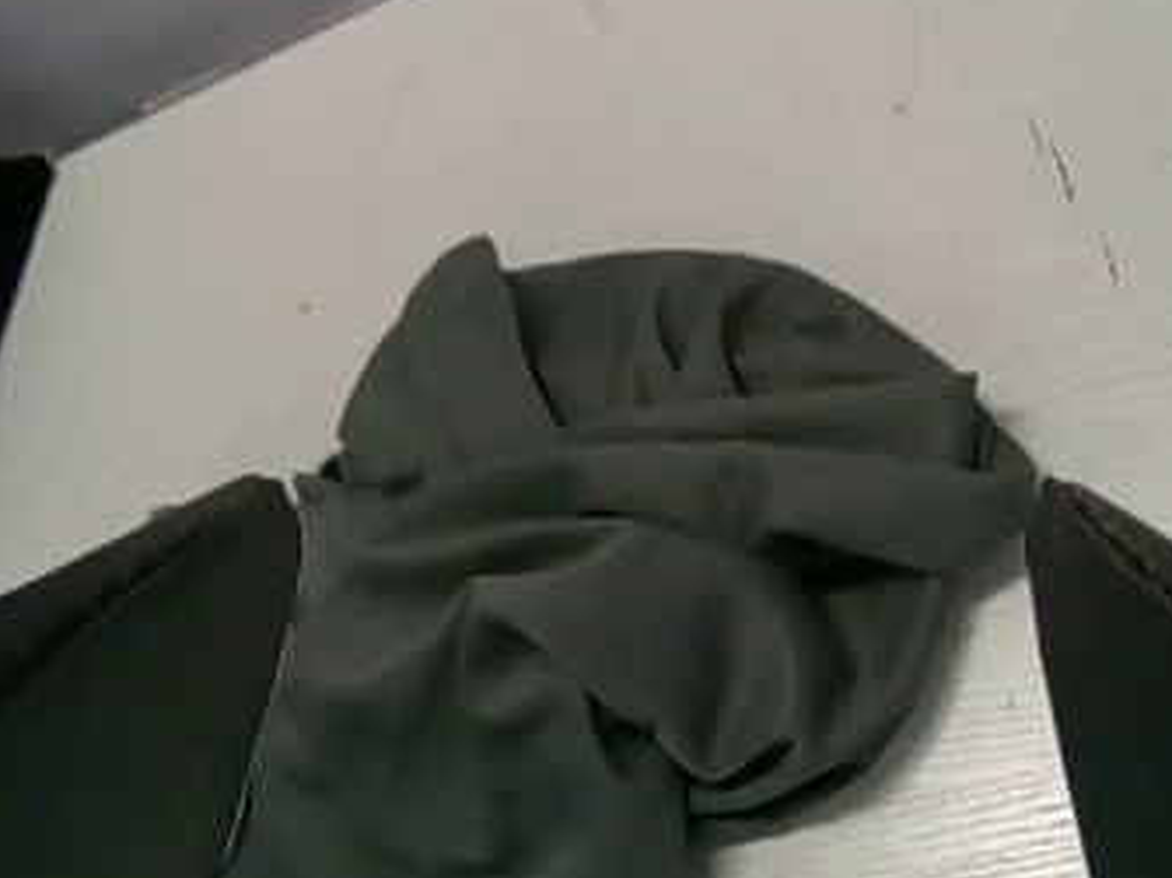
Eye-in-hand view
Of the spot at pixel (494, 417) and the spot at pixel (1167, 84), the spot at pixel (494, 417) is higher.
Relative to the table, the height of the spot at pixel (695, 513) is 41 mm.
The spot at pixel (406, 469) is 42 mm above the table.
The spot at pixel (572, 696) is 55 mm above the table.
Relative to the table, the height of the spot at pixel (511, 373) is 43 mm.
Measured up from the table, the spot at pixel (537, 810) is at 36 mm.
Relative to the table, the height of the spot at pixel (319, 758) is 40 mm.
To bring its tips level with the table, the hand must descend 223 mm.
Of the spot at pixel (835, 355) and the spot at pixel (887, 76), the spot at pixel (835, 355) is higher.
